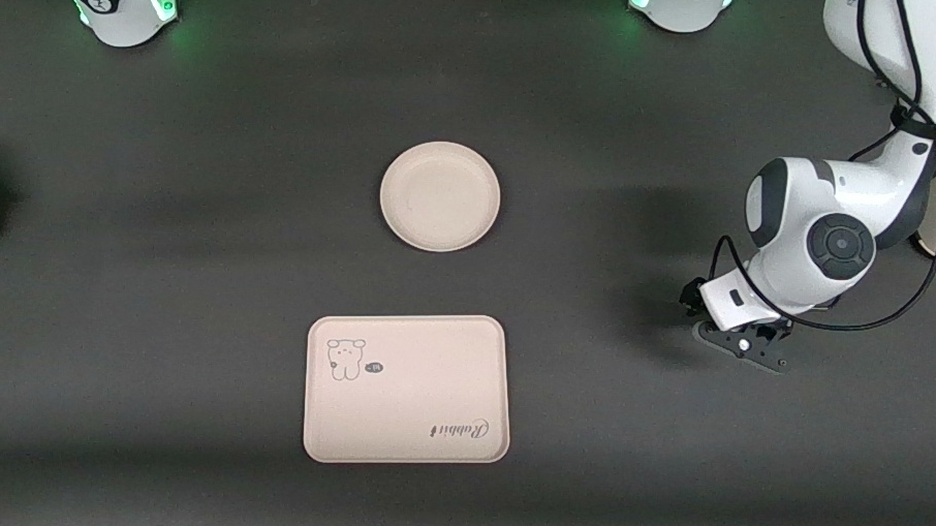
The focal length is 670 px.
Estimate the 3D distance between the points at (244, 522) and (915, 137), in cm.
95.8
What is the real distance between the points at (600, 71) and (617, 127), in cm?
11.4
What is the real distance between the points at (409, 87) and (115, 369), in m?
0.681
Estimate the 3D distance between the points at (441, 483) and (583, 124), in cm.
64.0
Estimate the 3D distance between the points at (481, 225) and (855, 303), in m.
0.584
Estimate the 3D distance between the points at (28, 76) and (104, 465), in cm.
73.1
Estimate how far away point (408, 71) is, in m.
1.212
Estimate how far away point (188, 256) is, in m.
1.116
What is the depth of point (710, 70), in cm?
119.3
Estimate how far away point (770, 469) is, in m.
0.960
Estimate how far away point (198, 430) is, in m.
1.017
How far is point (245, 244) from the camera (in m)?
1.120
